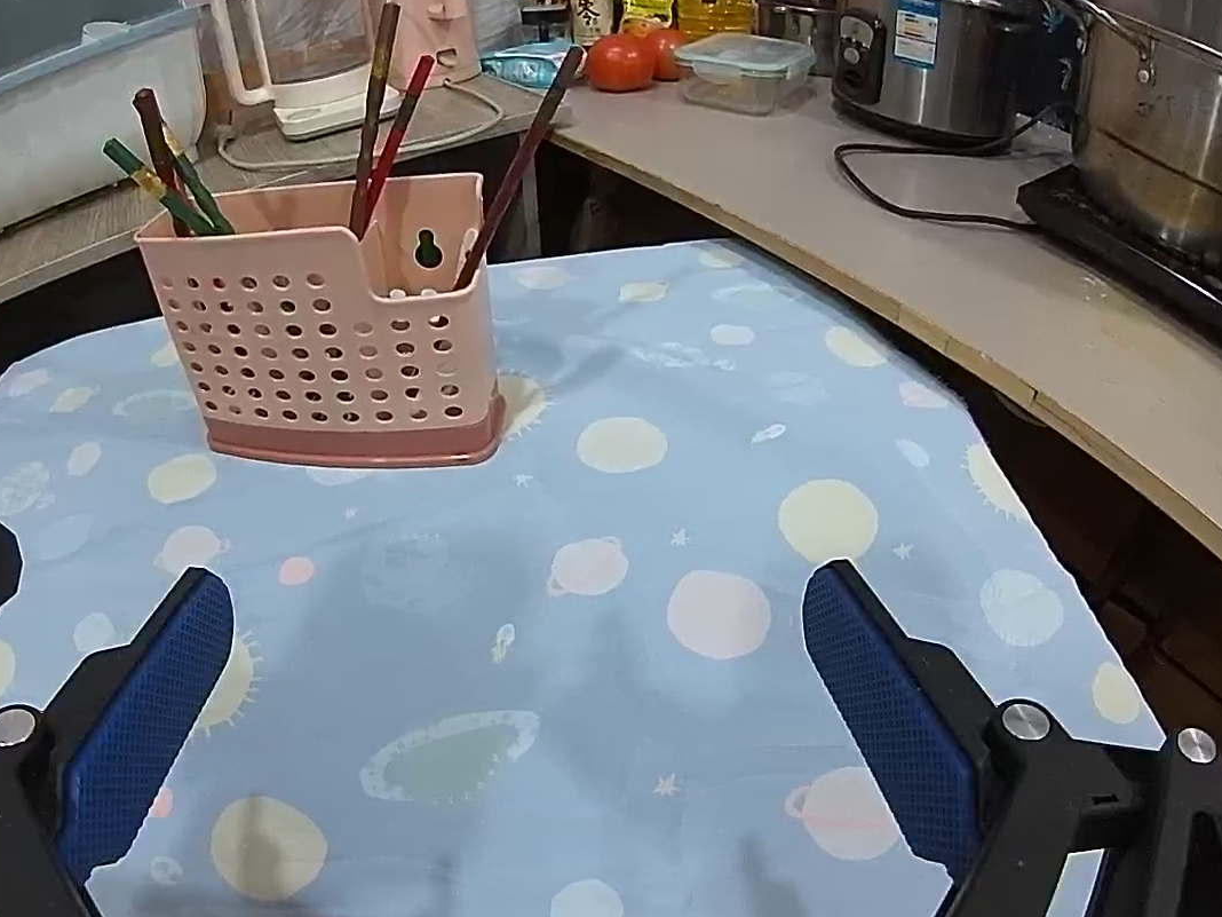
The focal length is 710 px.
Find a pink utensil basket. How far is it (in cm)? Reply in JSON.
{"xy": [301, 360], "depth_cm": 36.5}
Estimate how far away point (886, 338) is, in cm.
46.6
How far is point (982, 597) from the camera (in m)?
0.280
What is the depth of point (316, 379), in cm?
37.2
